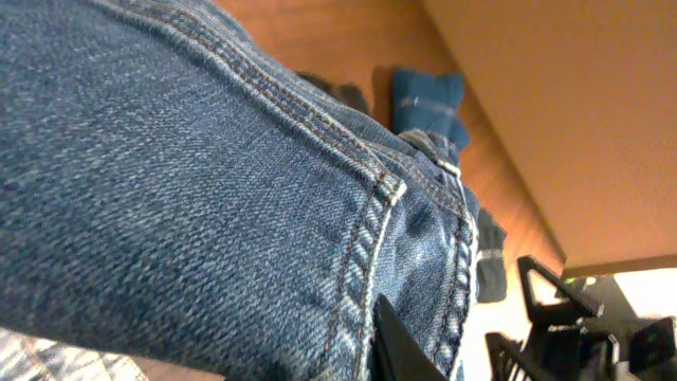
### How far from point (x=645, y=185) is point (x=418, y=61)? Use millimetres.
About 511 mm

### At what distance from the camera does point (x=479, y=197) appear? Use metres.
About 0.663 m

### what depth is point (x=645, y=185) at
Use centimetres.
About 66.9 cm

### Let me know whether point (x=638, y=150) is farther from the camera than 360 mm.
Yes

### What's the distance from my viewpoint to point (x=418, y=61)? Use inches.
About 27.8 in

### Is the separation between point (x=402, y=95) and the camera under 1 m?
Yes

